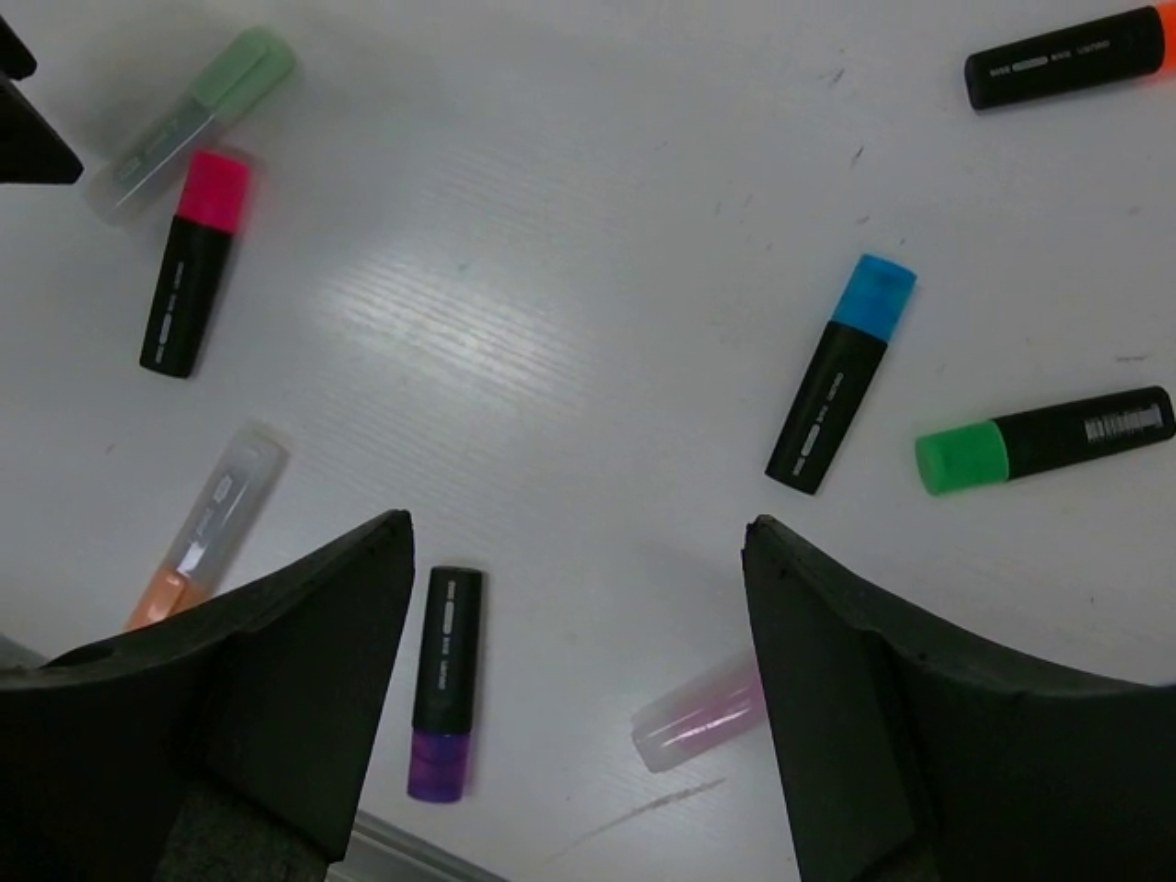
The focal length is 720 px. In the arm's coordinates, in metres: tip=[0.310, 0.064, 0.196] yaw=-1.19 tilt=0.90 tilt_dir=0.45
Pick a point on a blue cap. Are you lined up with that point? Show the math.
Blue cap: pixel (871, 304)
Spot straight below the gripper: (626, 487)
Error right in the image ≈ 0.105 m
Error up in the image ≈ 0.079 m
Image right, in the arm's axes = (cos(yaw), sin(yaw)) = (cos(-1.19), sin(-1.19)) = (0.372, -0.928)
Image up, in the arm's axes = (-sin(yaw), cos(yaw)) = (0.928, 0.372)
Move = error right · image right + error up · image up = 0.105 · (0.372, -0.928) + 0.079 · (0.928, 0.372) = (0.112, -0.068) m
Goal = tip + move = (0.310, 0.064) + (0.112, -0.068) = (0.422, -0.004) m
Length of the move = √(0.112² + (-0.068)²) = 0.131 m
Lined up (within 0.02 m)? 0.131 ≥ 0.02, so no
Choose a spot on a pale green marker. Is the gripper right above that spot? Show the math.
Pale green marker: pixel (243, 74)
Spot straight below the gripper: (626, 487)
Error right in the image ≈ -0.176 m
Error up in the image ≈ 0.188 m
Image right, in the arm's axes = (cos(yaw), sin(yaw)) = (cos(-1.19), sin(-1.19)) = (0.372, -0.928)
Image up, in the arm's axes = (-sin(yaw), cos(yaw)) = (0.928, 0.372)
Move = error right · image right + error up · image up = -0.176 · (0.372, -0.928) + 0.188 · (0.928, 0.372) = (0.109, 0.233) m
Goal = tip + move = (0.310, 0.064) + (0.109, 0.233) = (0.419, 0.297) m
Length of the move = √(0.109² + 0.233²) = 0.257 m
Lined up (within 0.02 m)? 0.257 ≥ 0.02, so no
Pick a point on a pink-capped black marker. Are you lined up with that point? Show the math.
Pink-capped black marker: pixel (206, 221)
Spot straight below the gripper: (626, 487)
Error right in the image ≈ -0.192 m
Error up in the image ≈ 0.120 m
Image right, in the arm's axes = (cos(yaw), sin(yaw)) = (cos(-1.19), sin(-1.19)) = (0.372, -0.928)
Image up, in the arm's axes = (-sin(yaw), cos(yaw)) = (0.928, 0.372)
Move = error right · image right + error up · image up = -0.192 · (0.372, -0.928) + 0.120 · (0.928, 0.372) = (0.040, 0.223) m
Goal = tip + move = (0.310, 0.064) + (0.040, 0.223) = (0.350, 0.287) m
Length of the move = √(0.040² + 0.223²) = 0.227 m
Lined up (within 0.02 m)? 0.227 ≥ 0.02, so no
